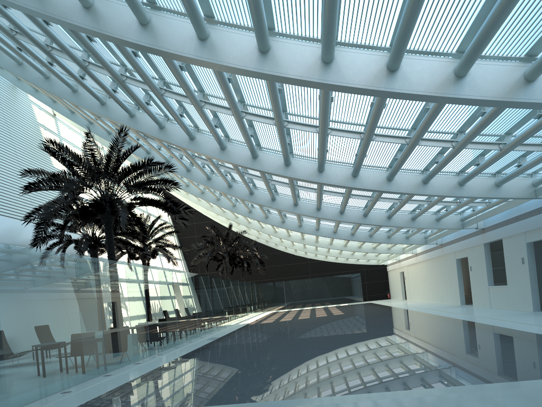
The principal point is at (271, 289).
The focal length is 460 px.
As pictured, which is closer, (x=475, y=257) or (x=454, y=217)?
(x=454, y=217)

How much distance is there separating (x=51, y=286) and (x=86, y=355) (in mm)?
1794

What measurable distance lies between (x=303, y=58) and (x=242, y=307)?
2480 centimetres

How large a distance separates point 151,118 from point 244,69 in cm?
655

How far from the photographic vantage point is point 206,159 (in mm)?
16371

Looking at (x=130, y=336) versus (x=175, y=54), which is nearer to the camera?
(x=175, y=54)

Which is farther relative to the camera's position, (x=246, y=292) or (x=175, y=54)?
(x=246, y=292)

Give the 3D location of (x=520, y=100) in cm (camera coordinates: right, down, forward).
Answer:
(353, -266, 652)

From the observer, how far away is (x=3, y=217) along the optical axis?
61.0 feet

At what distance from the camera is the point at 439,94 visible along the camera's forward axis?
6.62m

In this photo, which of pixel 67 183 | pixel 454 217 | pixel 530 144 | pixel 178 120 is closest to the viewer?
pixel 530 144

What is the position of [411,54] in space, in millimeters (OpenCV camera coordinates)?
(2061, -3444, 6766)

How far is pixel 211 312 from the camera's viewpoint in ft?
70.9

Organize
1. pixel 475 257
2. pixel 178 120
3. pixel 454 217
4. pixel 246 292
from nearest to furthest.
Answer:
pixel 178 120 < pixel 454 217 < pixel 475 257 < pixel 246 292

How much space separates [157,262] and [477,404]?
110 feet

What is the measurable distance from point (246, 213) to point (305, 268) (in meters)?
19.1

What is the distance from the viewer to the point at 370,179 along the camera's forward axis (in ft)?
41.9

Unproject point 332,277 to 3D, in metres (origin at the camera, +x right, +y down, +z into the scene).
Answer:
(5.64, -1.10, 42.24)

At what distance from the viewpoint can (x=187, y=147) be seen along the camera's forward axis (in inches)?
522

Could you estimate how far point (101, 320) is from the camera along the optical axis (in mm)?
10502

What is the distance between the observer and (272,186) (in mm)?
17663

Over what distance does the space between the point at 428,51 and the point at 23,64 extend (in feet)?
40.6

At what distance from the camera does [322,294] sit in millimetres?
42327
